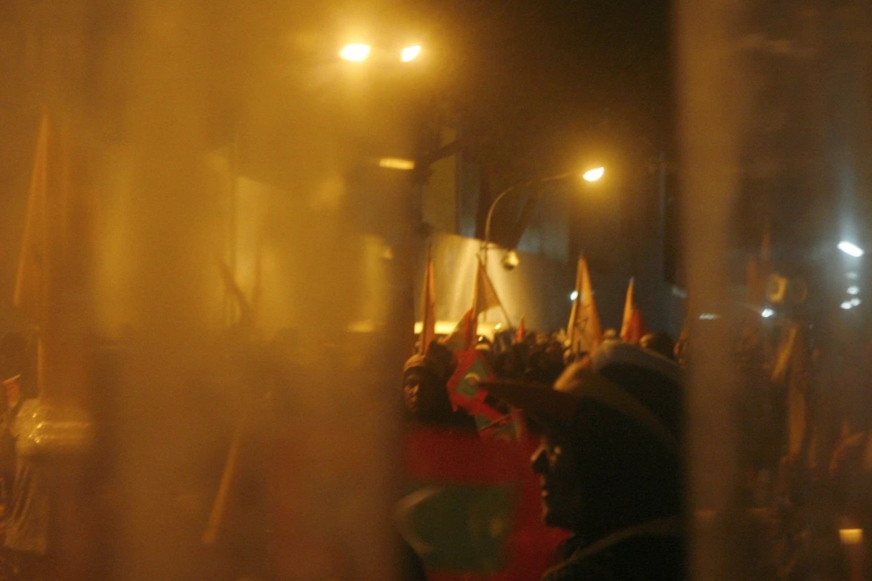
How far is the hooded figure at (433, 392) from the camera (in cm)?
434.4
